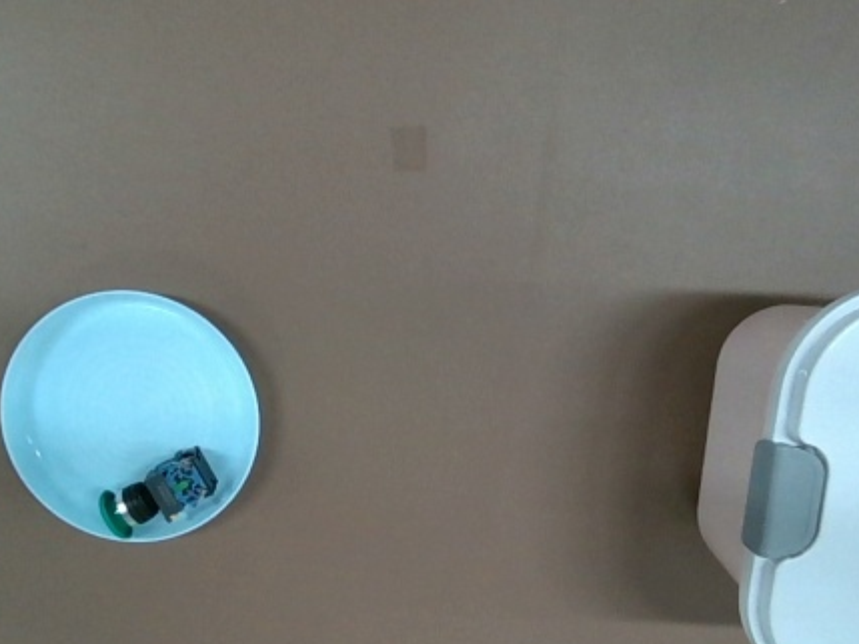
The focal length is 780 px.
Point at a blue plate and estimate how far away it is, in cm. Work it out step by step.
Location: (121, 381)
Endpoints: (1, 416), (259, 416)
Size in the image = 259 - 1 = 258 px
Real size ≈ 18.5 cm
Depth = focal length × real size / size in the image = 780 × 18.5 / 258 = 55.9 cm
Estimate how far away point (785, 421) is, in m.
0.42
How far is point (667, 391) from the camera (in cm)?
56.4
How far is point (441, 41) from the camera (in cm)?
51.6
